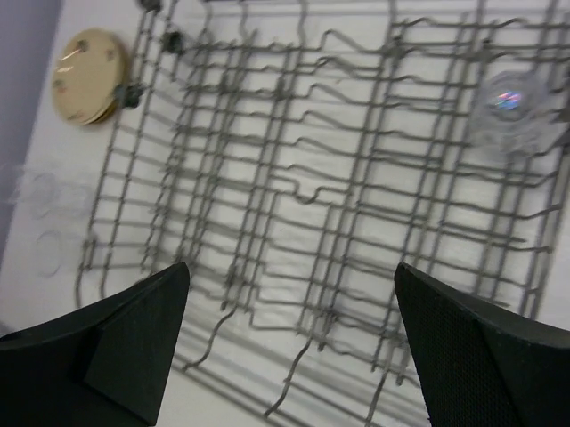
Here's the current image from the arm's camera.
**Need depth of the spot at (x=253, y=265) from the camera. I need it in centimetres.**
42.0 cm

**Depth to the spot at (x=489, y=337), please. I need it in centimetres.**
7.5 cm

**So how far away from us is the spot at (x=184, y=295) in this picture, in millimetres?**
145 mm

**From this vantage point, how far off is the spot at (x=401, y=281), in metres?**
0.138 m

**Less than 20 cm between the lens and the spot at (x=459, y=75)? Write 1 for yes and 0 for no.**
0

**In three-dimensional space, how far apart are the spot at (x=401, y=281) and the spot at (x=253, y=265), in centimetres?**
29.8 cm

